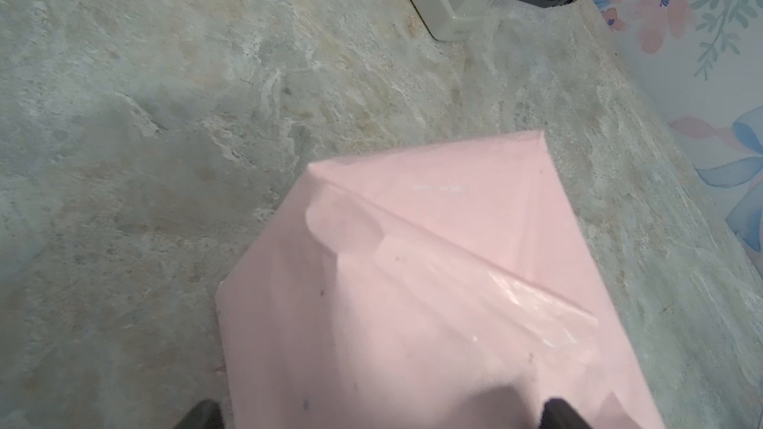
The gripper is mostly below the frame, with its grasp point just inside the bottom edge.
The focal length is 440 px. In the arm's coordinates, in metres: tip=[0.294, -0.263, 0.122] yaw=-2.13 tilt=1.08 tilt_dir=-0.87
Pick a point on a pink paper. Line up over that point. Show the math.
Pink paper: pixel (415, 305)
Where the gripper would land: (381, 423)
Error right in the image ~ 0.000 m
Error up in the image ~ 0.020 m
Image right, in the arm's axes = (cos(yaw), sin(yaw)) = (cos(-2.13), sin(-2.13)) = (-0.531, -0.848)
Image up, in the arm's axes = (-sin(yaw), cos(yaw)) = (0.848, -0.531)
Move = error right * image right + error up * image up = 0.000 * (-0.531, -0.848) + 0.020 * (0.848, -0.531) = (0.017, -0.011) m
Target = tip + move = (0.294, -0.263) + (0.017, -0.011) = (0.311, -0.274) m
Distance to move = sqrt(0.017**2 + (-0.011)**2) = 0.02025 m
Lined up before the move (within 0.02 m)? 0.02025 >= 0.02, so no
